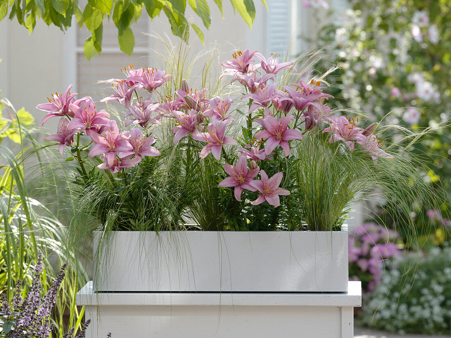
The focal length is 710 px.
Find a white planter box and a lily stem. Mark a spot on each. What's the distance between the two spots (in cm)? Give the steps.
White planter box: pixel (223, 262), depth ≈ 215.0 cm
Lily stem: pixel (80, 156), depth ≈ 222.6 cm
Gap in the image plane ≈ 55.0 cm
Depth gap = 222.6 - 215.0 = 7.6 cm
Distance = √(gap in the image plane² + depth gap²) = √(55.0² + 7.6²) = 55.5 cm
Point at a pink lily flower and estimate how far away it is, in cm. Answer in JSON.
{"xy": [277, 133], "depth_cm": 209.6}
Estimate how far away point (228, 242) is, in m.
2.143
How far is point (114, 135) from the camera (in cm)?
210.6
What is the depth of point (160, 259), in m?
2.156
